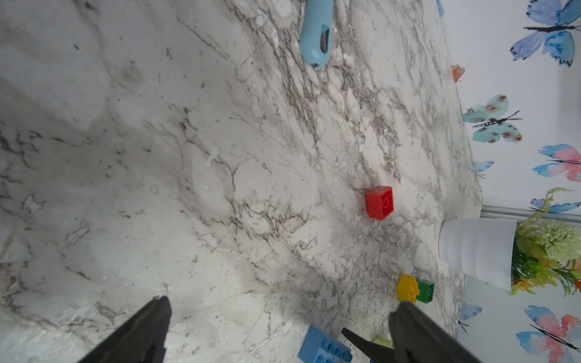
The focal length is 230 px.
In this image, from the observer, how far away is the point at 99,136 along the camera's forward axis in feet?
0.406

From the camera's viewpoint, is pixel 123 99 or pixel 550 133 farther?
pixel 550 133

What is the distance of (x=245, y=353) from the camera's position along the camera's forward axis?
0.200m

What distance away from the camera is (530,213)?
74.5 cm

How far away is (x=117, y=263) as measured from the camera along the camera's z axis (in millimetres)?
133

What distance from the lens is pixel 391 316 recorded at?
3.54 inches

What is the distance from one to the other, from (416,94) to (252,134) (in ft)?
1.118

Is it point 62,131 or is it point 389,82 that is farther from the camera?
point 389,82

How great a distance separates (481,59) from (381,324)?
51.3 cm

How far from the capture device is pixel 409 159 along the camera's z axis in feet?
1.319

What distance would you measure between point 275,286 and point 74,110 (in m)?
0.190

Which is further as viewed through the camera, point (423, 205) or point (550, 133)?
point (550, 133)

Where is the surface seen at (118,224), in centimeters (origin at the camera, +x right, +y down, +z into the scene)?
(-10.1, 2.4, 13.2)

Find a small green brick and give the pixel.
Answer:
(424, 290)

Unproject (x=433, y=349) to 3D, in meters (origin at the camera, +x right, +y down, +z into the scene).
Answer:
(0.039, 0.043, 0.067)

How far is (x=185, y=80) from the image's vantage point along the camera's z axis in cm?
15.3

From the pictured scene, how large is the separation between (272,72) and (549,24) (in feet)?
1.688

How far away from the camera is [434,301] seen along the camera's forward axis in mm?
531
